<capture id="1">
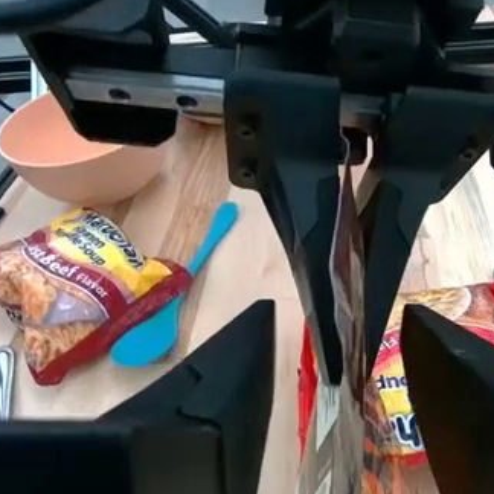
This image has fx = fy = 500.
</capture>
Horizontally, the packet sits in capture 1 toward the left.
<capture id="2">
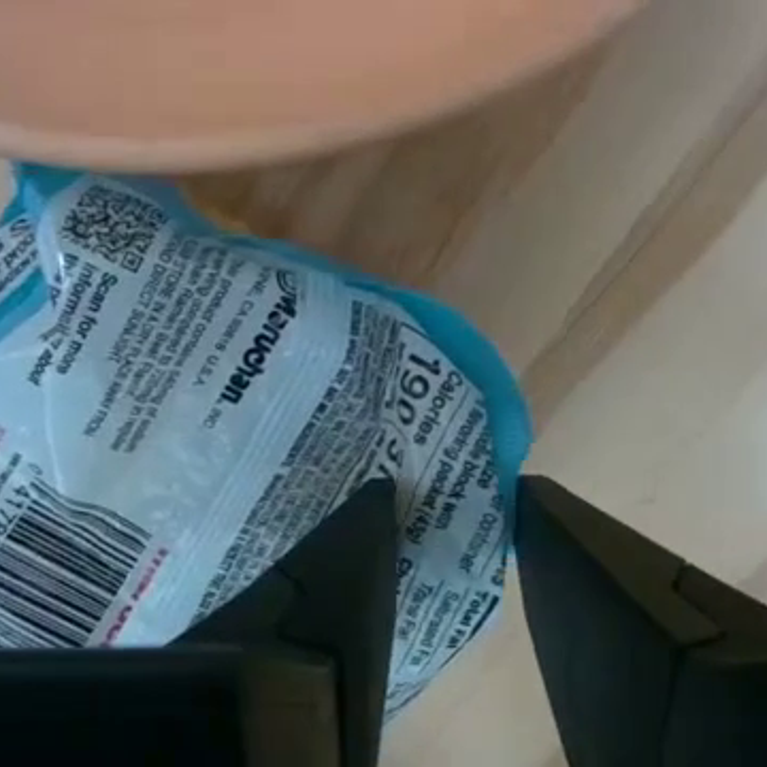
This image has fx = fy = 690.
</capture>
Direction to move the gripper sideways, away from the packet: right.
